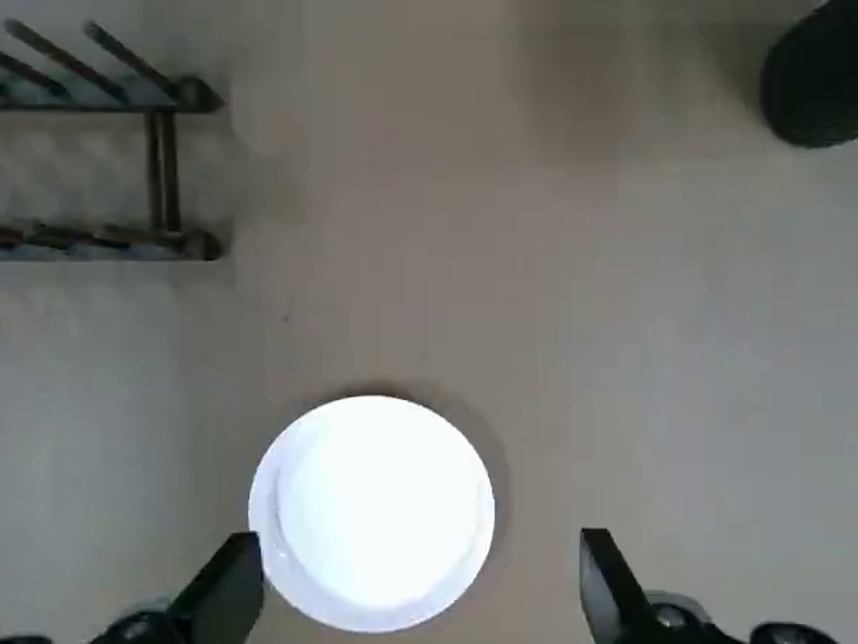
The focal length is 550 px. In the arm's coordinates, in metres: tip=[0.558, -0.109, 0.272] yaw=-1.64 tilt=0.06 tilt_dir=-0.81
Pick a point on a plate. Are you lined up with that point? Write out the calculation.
Plate: pixel (372, 514)
Going straight down, the gripper lands at: (431, 389)
Gap right in the picture ≈ -0.047 m
Gap up in the picture ≈ -0.099 m
Picture right, in the arm's axes = (cos(yaw), sin(yaw)) = (cos(-1.64), sin(-1.64)) = (-0.069, -0.998)
Picture up, in the arm's axes = (-sin(yaw), cos(yaw)) = (0.998, -0.069)
Move = gap right × picture right + gap up × picture up = -0.047 × (-0.069, -0.998) + (-0.099) × (0.998, -0.069) = (-0.096, 0.054) m
Target = tip + move = (0.558, -0.109) + (-0.096, 0.054) = (0.462, -0.055) m
Distance to move = √((-0.096)² + 0.054²) = 0.110 m
Lined up (within 0.02 m)? 0.110 ≥ 0.02, so no
